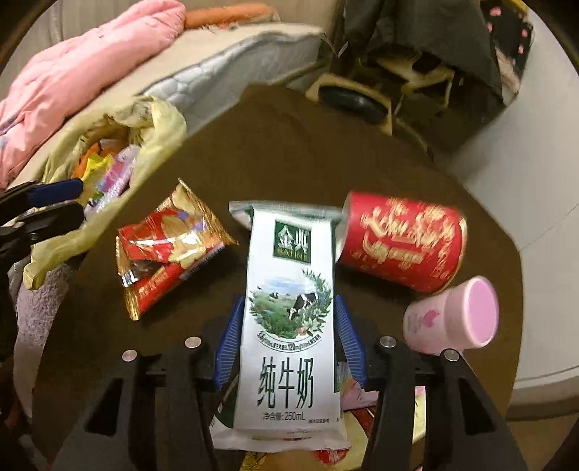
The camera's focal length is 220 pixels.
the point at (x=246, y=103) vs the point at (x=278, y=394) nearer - the point at (x=278, y=394)
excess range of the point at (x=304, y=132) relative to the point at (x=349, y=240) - 97 mm
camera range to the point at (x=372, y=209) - 131 mm
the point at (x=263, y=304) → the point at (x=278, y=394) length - 45 mm
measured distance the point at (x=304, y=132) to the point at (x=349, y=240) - 158 mm
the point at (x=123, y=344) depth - 115 mm
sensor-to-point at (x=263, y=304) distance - 108 mm
